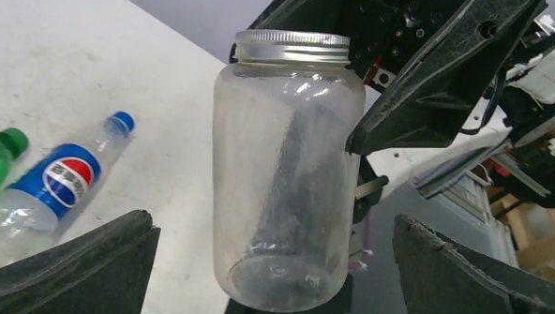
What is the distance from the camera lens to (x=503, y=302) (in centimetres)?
7.1

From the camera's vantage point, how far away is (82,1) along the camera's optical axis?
658 mm

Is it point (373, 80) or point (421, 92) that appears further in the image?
point (373, 80)

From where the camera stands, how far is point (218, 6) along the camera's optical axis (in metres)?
0.753

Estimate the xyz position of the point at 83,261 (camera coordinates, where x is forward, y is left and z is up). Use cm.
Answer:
(9.8, 4.7, -2.5)

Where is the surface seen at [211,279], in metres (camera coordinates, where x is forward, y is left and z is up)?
(0.479, 0.078, -0.146)

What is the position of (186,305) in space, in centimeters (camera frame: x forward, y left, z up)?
(44.4, 10.1, -16.4)

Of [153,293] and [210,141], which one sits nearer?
[153,293]

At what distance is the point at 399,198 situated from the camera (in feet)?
2.612

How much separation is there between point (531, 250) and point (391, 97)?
258.3 centimetres

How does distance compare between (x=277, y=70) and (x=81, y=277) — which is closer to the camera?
(x=81, y=277)

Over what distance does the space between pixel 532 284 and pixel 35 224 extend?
403mm

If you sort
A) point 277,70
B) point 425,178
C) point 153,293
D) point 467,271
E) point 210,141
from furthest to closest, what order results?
1. point 425,178
2. point 210,141
3. point 153,293
4. point 277,70
5. point 467,271

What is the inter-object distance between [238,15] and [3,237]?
0.542m

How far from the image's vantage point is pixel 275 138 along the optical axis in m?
0.168

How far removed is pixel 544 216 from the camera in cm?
230.0

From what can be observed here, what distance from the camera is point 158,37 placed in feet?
2.309

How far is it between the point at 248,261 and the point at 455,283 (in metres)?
0.103

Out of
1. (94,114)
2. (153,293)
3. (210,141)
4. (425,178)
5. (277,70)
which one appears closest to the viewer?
(277,70)

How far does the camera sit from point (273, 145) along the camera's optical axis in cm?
16.9

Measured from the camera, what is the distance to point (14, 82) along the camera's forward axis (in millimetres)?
503

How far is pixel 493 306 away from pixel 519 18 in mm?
160

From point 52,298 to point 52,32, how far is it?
1.980 feet
